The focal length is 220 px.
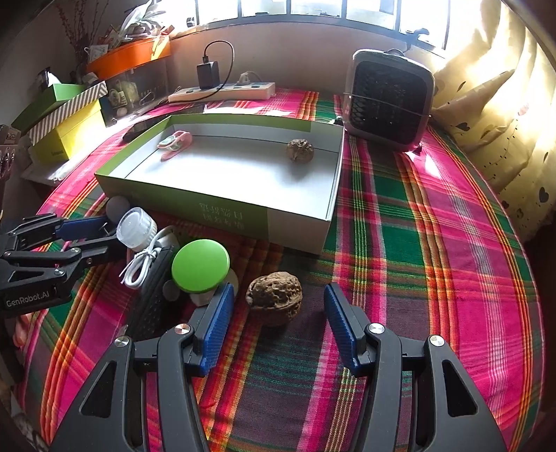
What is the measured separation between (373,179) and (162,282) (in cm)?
20.9

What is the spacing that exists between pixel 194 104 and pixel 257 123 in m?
0.283

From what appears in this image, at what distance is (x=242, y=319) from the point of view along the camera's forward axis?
11.6cm

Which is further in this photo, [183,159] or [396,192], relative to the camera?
[183,159]

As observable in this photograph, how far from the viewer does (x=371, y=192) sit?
7.57 inches

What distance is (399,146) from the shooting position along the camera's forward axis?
9.43 inches

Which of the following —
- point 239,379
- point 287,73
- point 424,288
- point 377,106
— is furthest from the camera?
point 287,73

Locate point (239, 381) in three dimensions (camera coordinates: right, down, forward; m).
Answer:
(-0.021, 0.083, 0.092)

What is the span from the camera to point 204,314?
0.083m

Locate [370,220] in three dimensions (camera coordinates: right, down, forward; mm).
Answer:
(76, -5, 167)

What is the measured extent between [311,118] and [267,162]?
160 mm

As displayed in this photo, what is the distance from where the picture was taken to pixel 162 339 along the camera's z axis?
2.53 inches

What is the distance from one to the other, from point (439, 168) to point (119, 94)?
2.525 ft

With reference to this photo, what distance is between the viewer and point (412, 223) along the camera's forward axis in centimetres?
16.6

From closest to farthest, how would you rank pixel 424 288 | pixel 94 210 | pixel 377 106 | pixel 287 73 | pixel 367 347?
1. pixel 367 347
2. pixel 424 288
3. pixel 94 210
4. pixel 377 106
5. pixel 287 73

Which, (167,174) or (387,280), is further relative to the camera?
(167,174)

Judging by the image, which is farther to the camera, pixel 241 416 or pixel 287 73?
pixel 287 73

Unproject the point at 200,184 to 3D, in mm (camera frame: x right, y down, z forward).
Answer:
(-75, -40, 196)

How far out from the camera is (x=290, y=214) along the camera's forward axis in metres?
0.126

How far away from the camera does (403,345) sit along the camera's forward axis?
65mm

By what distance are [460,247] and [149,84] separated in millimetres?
768

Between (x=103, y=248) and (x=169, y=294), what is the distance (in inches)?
2.64

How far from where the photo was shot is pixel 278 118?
0.730 feet
